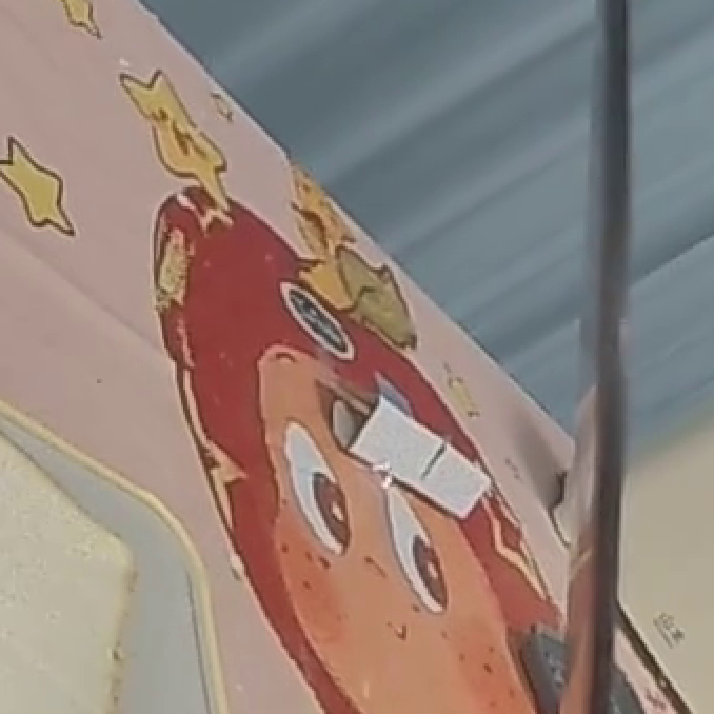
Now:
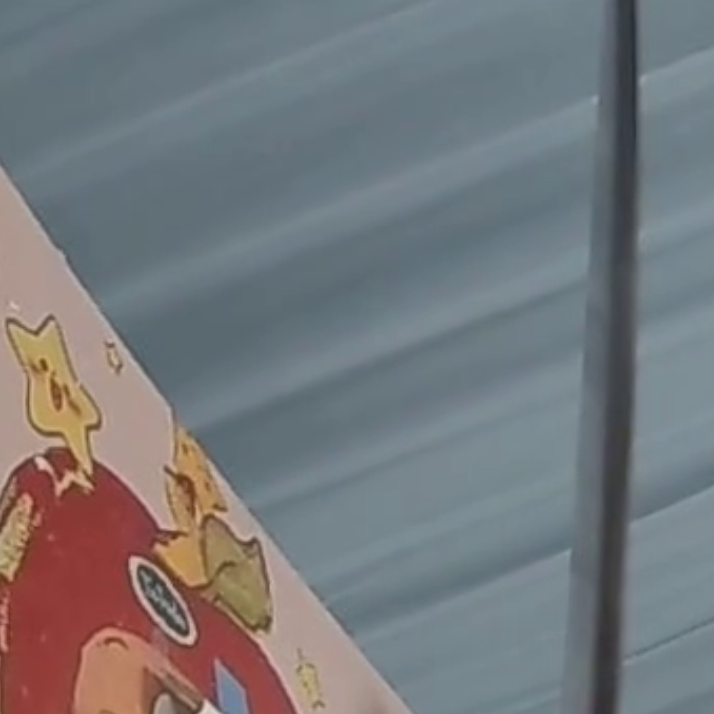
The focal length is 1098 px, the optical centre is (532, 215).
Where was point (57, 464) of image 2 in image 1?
[197, 201]
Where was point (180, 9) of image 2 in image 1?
out of view
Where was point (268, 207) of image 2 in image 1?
out of view
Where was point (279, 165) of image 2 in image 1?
out of view
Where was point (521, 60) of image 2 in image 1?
out of view
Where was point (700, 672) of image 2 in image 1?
out of view
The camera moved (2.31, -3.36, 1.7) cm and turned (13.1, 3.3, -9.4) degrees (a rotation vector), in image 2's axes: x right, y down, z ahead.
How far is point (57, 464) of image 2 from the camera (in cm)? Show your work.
In image 1: (197, 201)
Lens distortion: too large to triangulate
Depth by eye: about 45.5 cm
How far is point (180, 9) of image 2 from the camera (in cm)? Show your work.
In image 1: out of view, so can't triangulate
Depth by eye: about 103.0 cm
